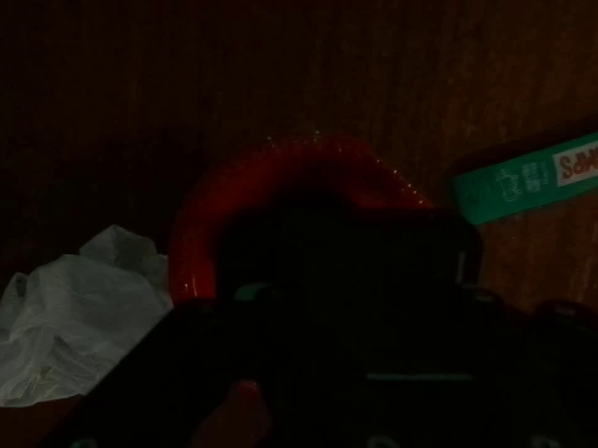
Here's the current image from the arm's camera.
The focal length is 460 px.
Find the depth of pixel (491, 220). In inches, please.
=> 11.8 inches.
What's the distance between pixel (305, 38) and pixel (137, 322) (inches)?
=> 8.0 inches.
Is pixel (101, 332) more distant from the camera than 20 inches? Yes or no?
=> No.
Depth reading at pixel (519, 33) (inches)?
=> 11.1 inches.
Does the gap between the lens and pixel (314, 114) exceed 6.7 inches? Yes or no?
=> Yes.
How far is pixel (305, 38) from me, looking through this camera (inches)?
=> 10.8 inches.
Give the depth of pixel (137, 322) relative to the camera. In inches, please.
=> 11.1 inches.
